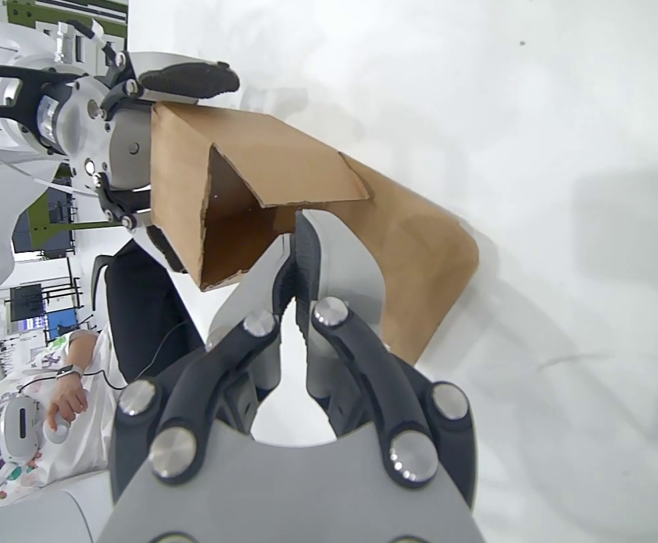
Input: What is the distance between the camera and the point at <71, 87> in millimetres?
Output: 179 mm
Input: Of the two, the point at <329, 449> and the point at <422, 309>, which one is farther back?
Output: The point at <422, 309>
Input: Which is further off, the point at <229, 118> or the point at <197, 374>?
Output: The point at <229, 118>
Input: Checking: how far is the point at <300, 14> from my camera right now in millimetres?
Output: 176 mm
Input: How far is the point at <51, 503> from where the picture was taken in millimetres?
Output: 362 mm
